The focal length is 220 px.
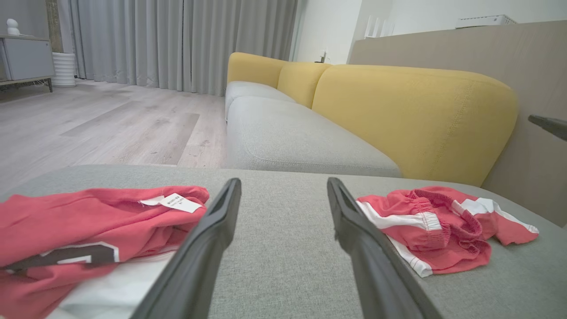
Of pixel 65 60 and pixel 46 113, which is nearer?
pixel 46 113

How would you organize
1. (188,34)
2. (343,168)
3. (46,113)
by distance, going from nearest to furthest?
1. (343,168)
2. (46,113)
3. (188,34)

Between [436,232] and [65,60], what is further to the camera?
[65,60]

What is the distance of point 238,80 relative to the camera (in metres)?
2.661

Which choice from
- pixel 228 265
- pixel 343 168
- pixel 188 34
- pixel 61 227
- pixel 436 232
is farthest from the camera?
pixel 188 34

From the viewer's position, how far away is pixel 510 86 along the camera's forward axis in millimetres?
738

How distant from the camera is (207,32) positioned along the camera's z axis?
3.030 meters

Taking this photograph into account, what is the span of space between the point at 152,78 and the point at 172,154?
2.551m

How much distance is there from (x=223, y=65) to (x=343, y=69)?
2.531m

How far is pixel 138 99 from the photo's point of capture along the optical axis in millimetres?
2318

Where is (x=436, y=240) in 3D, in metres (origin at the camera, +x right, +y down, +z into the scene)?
(0.178, 0.083, 0.249)

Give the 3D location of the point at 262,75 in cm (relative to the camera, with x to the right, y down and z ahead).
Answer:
(-27.4, -116.3, 266.0)

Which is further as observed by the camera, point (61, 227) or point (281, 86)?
point (281, 86)

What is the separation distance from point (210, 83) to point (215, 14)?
0.924m

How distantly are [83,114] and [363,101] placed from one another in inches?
80.88

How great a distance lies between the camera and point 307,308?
188mm

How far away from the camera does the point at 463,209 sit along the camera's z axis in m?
0.313

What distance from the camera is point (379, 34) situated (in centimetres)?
171.5

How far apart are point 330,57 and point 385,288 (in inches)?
92.37

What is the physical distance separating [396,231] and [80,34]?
411.9 centimetres

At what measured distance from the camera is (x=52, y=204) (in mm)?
161

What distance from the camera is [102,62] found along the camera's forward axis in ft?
9.335

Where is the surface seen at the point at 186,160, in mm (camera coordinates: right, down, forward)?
(-559, -54, 1234)
